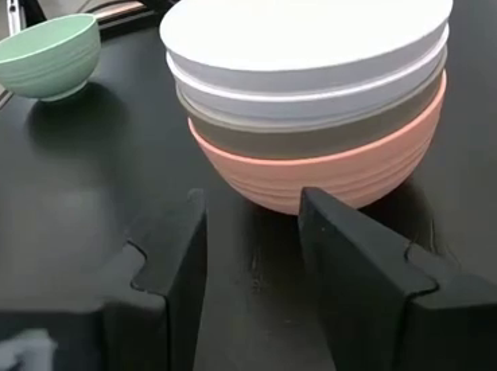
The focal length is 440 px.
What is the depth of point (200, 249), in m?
0.08
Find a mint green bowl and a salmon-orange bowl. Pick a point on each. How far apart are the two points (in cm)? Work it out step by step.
Mint green bowl: pixel (42, 62), depth ~ 49.1 cm
Salmon-orange bowl: pixel (360, 174), depth ~ 20.4 cm
Difference in the image plane ~ 27.6 cm
Depth difference = 49.1 - 20.4 = 28.7 cm
Straight-line distance = sqrt(difference in the image plane**2 + depth difference**2) = sqrt(27.6**2 + 28.7**2) = 39.8 cm
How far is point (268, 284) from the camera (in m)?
0.25
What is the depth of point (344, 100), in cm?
18.0
